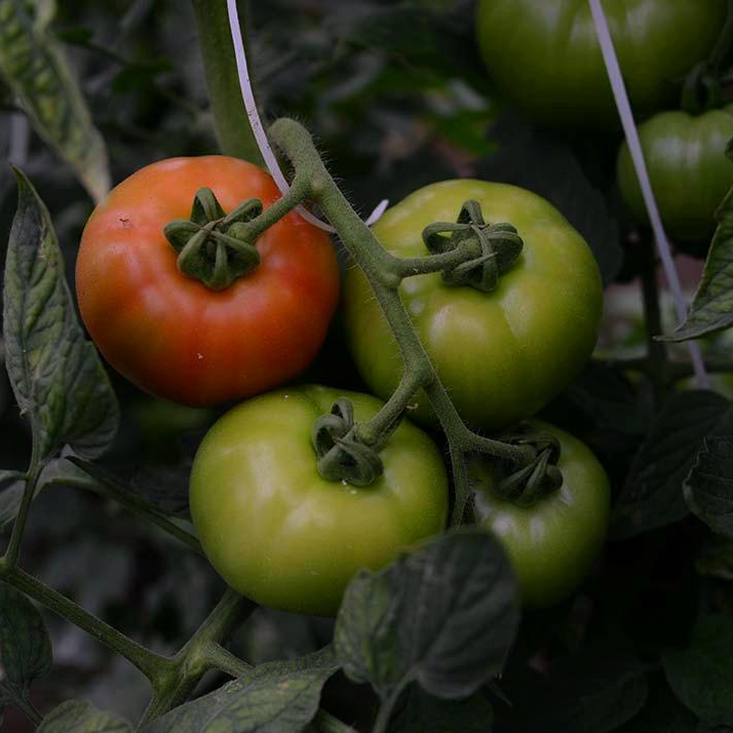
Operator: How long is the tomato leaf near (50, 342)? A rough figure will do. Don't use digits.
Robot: eight centimetres
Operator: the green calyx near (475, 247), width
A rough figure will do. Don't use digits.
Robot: three centimetres
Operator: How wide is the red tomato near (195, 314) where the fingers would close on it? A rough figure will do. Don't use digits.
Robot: seven centimetres
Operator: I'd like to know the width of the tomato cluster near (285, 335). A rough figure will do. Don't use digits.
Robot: sixteen centimetres
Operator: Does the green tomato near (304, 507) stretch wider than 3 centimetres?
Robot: yes
